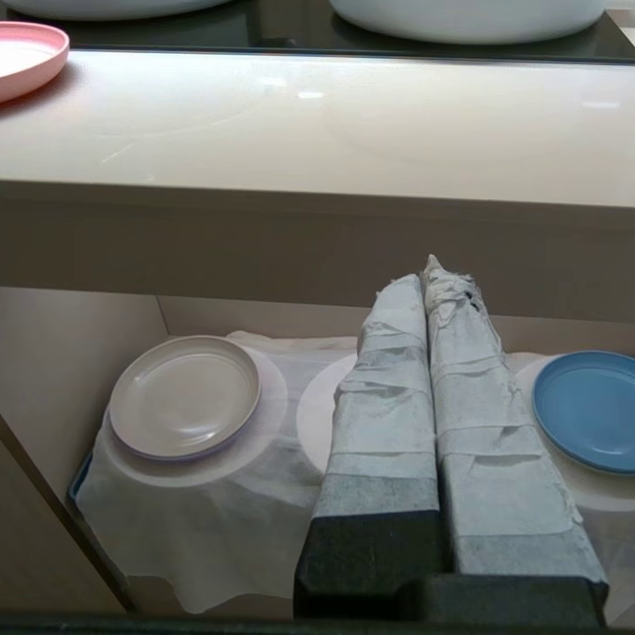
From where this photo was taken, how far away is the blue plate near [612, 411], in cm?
73.8
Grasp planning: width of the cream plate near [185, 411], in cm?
19.1
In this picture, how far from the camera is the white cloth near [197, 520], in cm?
67.5
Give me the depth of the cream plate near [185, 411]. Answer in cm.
73.8
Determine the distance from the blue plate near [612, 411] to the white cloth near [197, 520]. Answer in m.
0.534
